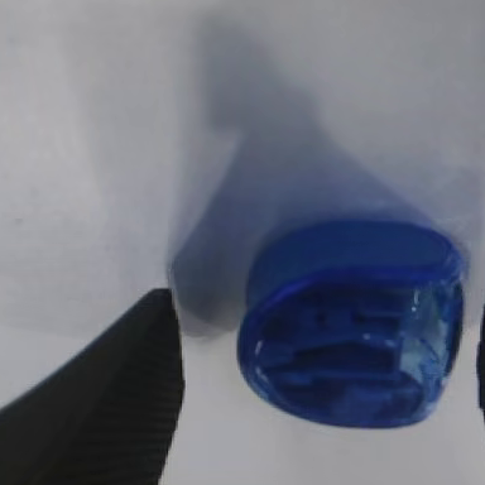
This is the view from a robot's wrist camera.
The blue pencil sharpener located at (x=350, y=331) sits 0.6 inches from the gripper's fingertips.
